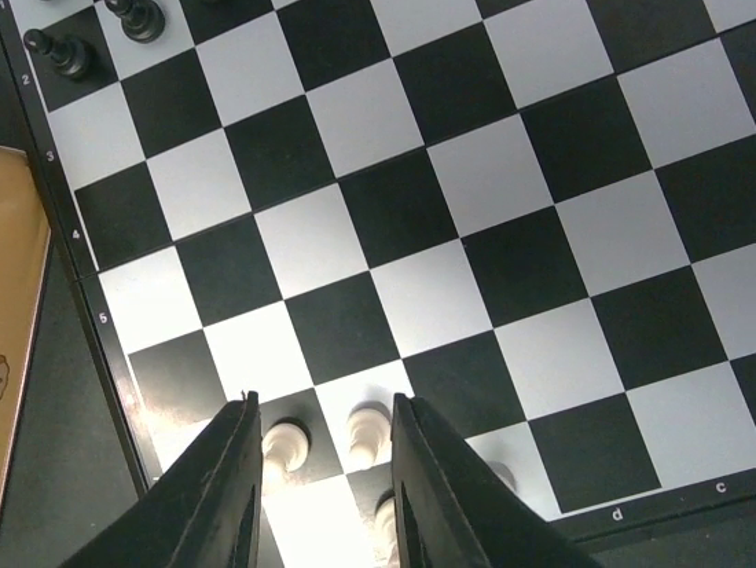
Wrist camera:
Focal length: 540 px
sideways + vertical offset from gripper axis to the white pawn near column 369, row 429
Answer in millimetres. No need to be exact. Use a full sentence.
Aligning the claw with the white pawn near column 369, row 429 in gripper coordinates takes 16 millimetres to the right and 64 millimetres down.
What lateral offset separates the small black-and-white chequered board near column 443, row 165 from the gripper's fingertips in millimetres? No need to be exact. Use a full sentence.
Seen from the wrist camera, the small black-and-white chequered board near column 443, row 165 is offset from the fingertips by 39 millimetres to the right.
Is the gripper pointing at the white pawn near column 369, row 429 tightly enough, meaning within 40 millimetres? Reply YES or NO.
NO
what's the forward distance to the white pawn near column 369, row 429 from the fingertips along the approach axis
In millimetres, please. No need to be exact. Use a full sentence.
The approach-axis offset between the TCP and the white pawn near column 369, row 429 is 62 millimetres.
